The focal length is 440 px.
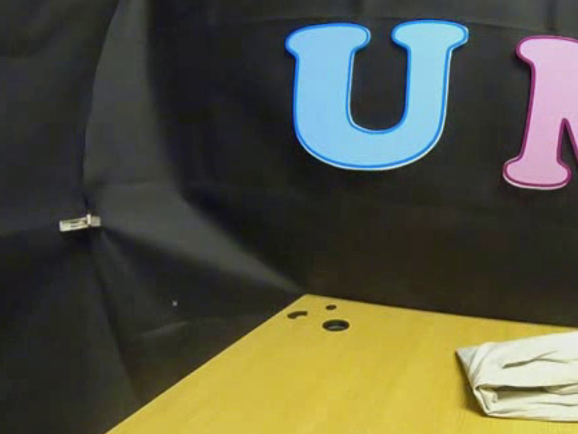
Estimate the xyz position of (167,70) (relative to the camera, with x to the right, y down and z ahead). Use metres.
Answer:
(-0.328, -0.393, 0.963)

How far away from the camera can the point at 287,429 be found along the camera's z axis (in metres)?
0.51

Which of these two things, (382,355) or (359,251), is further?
(359,251)

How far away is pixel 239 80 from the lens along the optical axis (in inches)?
34.26

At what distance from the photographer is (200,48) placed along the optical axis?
91.1cm

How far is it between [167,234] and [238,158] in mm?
270

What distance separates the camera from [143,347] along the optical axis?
0.98 metres

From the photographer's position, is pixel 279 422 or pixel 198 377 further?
pixel 198 377

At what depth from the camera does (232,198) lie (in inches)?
37.89

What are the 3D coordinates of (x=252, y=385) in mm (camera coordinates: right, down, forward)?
(-76, 292, 639)

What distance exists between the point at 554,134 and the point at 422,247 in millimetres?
355

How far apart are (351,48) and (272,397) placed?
68.3 centimetres

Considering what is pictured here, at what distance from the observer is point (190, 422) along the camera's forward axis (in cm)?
53.9

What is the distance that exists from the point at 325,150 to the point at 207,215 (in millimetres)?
358

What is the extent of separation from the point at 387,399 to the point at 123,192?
784 millimetres

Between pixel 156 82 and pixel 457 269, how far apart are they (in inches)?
33.86

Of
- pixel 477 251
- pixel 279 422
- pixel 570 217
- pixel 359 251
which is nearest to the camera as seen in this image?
pixel 279 422

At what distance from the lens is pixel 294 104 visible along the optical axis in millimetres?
816

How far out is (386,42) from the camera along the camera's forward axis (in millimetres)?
713

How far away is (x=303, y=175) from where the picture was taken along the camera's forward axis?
33.83 inches

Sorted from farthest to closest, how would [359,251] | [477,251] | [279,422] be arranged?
[359,251] > [477,251] > [279,422]

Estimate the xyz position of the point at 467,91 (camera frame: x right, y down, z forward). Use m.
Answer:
(0.283, -0.252, 0.657)

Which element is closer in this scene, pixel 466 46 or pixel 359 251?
pixel 466 46
